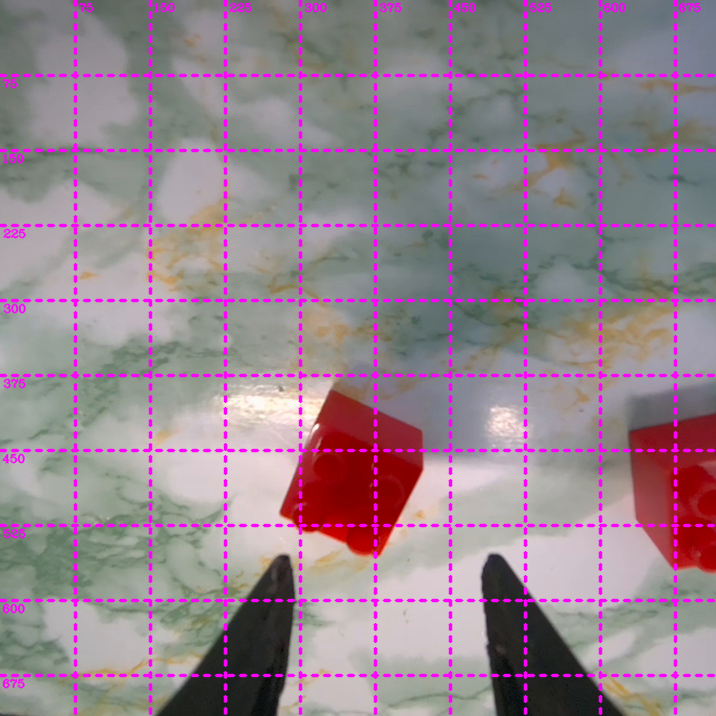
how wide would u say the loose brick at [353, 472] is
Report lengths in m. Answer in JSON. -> {"value_m": 0.030}
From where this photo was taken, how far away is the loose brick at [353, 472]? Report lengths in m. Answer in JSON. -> {"value_m": 0.106}
